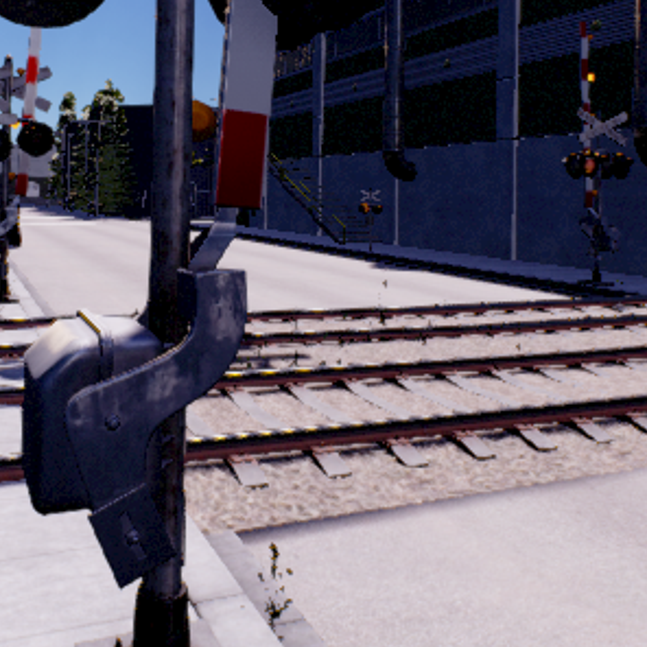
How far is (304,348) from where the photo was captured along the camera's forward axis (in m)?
11.7

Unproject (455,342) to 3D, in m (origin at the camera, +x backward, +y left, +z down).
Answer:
(-13.24, -2.23, 0.21)

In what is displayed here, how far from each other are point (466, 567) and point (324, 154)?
128 ft

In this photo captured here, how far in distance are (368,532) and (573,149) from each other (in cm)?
2414

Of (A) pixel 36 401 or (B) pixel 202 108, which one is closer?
(A) pixel 36 401

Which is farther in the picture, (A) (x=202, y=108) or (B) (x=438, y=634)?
(B) (x=438, y=634)

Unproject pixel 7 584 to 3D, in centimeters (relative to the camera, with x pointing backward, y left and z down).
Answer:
(-428, 190, 153)

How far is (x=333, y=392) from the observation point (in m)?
9.26

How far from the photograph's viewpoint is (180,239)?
3.09 m

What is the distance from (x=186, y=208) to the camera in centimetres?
310

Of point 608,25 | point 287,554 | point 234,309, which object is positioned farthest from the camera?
point 608,25

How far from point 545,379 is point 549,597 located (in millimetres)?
5713

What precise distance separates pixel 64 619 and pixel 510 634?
2663mm

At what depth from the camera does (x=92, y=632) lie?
13.0 feet

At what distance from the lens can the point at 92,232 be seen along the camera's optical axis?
43.6 m

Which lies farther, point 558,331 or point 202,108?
point 558,331

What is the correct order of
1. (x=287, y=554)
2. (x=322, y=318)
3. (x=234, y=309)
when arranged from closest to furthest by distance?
1. (x=234, y=309)
2. (x=287, y=554)
3. (x=322, y=318)

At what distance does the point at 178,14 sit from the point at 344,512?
440 centimetres

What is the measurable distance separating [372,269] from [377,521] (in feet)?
68.1

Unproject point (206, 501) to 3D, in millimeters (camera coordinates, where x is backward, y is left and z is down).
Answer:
(-5947, 985, 1392)

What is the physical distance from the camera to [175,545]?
3.35 meters

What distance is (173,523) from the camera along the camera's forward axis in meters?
3.32

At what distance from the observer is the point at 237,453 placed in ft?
21.6
